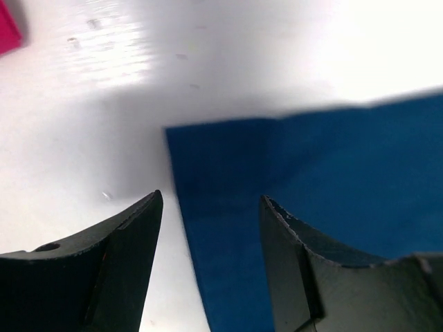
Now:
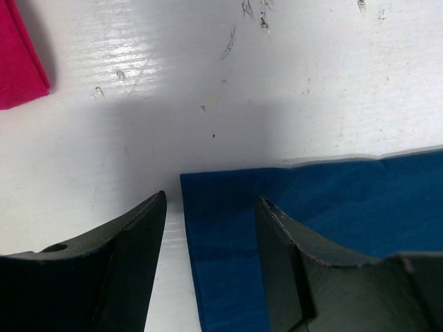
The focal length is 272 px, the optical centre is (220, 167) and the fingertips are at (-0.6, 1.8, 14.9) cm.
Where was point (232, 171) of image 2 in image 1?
[217, 123]
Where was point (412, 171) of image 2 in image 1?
[398, 117]
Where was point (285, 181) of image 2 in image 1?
[271, 130]
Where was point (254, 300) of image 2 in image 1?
[249, 259]
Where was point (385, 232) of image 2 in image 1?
[373, 182]
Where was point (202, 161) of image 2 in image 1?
[184, 112]
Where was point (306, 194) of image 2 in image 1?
[292, 144]
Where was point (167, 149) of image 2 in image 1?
[148, 102]
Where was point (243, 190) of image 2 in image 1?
[229, 142]
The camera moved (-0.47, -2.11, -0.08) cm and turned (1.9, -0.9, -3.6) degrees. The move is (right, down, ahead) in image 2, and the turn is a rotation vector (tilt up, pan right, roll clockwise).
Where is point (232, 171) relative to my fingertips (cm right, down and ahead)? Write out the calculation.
In image 1: (217, 123)
Lens distortion: small
With the camera's turn undone = (217, 123) rotated by (-1.9, 0.9, 3.6) degrees = (224, 132)
Parallax in y = 132 - 171 = -39 px
Pixels from centre = 132 - 167 = -35 px
Depth = (focal length * move down - pixels from centre * move ahead) / parallax = (272 * (-2.11) - (-35) * (-0.08)) / (-39) = (-573.92 - 2.8) / (-39) = -576.72 / (-39) = 14.8 cm
Right of the camera = (x - centre x) * depth / focal length = (232 - 220) * 14.8 / 272 = 0.7 cm
Down from the camera = (y - centre y) * depth / focal length = (171 - 167) * 14.8 / 272 = 0.2 cm
Offset = (right, down, depth) - fingertips = (0.7, 0.2, 14.8) - (-0.6, 1.8, 14.9) = (1.3, -1.6, -0.1) cm
Would closing now pinch that exact spot? maybe
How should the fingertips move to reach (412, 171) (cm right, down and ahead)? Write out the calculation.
In image 1: (398, 117)
Lens distortion: small
With the camera's turn undone = (398, 117) rotated by (-1.9, 0.9, 3.6) degrees = (406, 137)
Parallax in y = 137 - 171 = -34 px
Pixels from centre = 137 - 167 = -30 px
Depth = (focal length * move down - pixels from centre * move ahead) / parallax = (272 * (-2.11) - (-30) * (-0.08)) / (-34) = (-573.92 - 2.4) / (-34) = -576.32 / (-34) = 17.0 cm
Right of the camera ≈ 12.2 cm
Down from the camera ≈ 0.3 cm
Offset = (right, down, depth) - fingertips = (12.2, 0.3, 17.0) - (-0.6, 1.8, 14.9) = (12.8, -1.5, 2.1) cm
Would closing now pinch that exact spot? no
